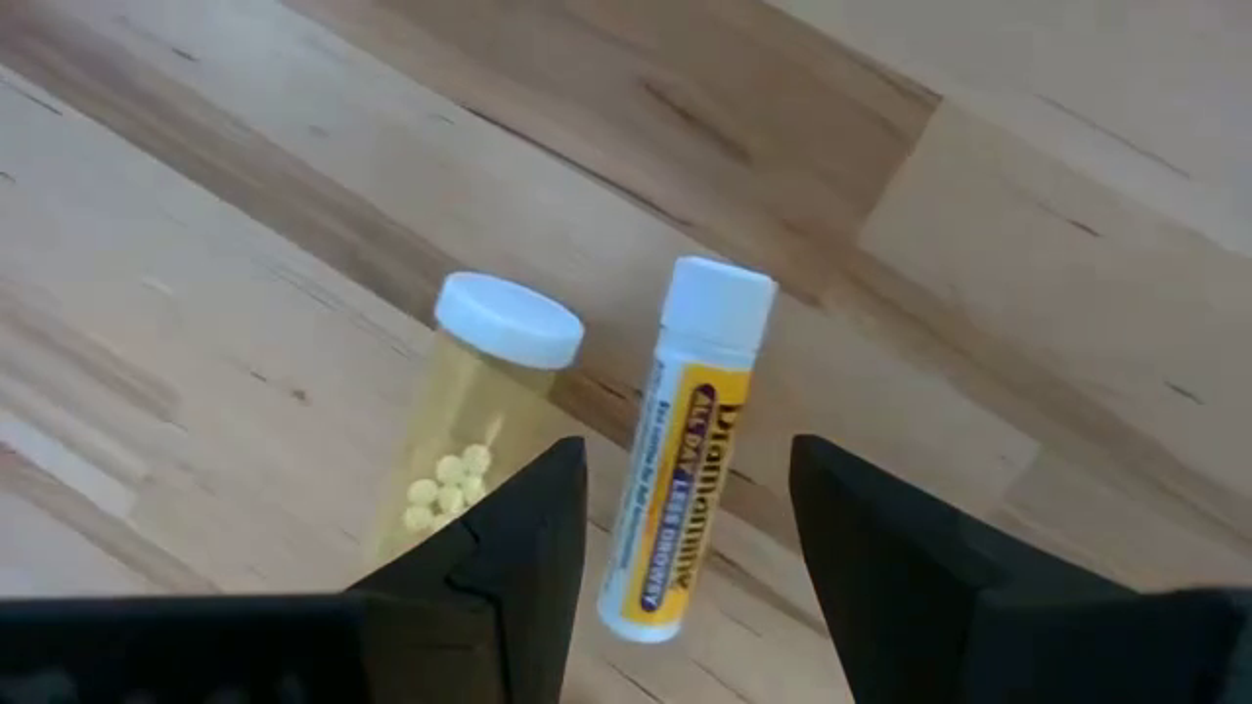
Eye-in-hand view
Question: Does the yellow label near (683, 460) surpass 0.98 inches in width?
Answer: No.

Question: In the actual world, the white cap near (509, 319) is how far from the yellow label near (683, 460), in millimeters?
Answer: 41 millimeters.

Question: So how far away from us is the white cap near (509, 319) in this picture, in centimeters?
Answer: 11.7 centimeters.

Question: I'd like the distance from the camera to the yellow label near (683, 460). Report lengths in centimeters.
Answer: 11.2 centimeters.

